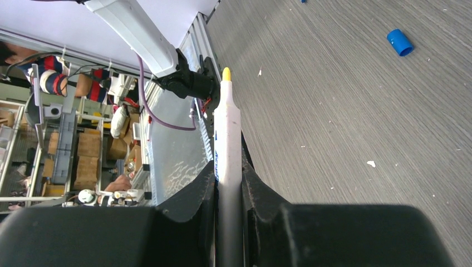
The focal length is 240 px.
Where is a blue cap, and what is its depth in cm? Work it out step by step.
Pixel: (402, 45)
Opposite edges: (391, 31), (408, 53)
Size in the image = √((408 − 391)² + (53 − 31)²) = 28 px
Actual size ≈ 3.3 cm
Depth = focal length × actual size ÷ size in the image = 240 × 3.3 ÷ 28 = 28.3 cm
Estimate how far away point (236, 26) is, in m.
0.59
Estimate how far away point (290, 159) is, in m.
0.40
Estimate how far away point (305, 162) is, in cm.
37.5
